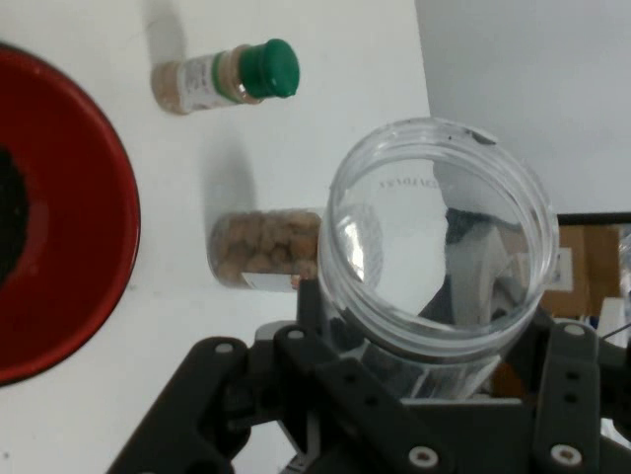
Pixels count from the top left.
How far is the surface at x=161, y=143 from where the picture was taken? Use a full sentence.
The distance from the camera to the surface at x=161, y=143 is 0.420 metres.
If I'm looking through this camera, how far away is the surface at x=210, y=196? Use a full sentence.
The estimated depth of the surface at x=210, y=196 from the camera is 0.459 metres.
Can you tell if the surface at x=235, y=433 is closer to the camera than the surface at x=36, y=306? (yes/no)
yes
Which of the surface at x=179, y=389 and the surface at x=551, y=81 is at the front, depth-wise? Use a full sentence.
Comparing the surface at x=179, y=389 and the surface at x=551, y=81, the smaller distance from the camera belongs to the surface at x=179, y=389.
What's the z-distance of the surface at x=265, y=287 from the camera? Use a full sentence.
The surface at x=265, y=287 has a depth from the camera of 0.445 metres.
If I drew a straight line from the surface at x=161, y=143 to the surface at x=235, y=433, how long would it be? Use a full sentence.
The surface at x=235, y=433 lies at a distance from the surface at x=161, y=143 of about 0.317 metres.
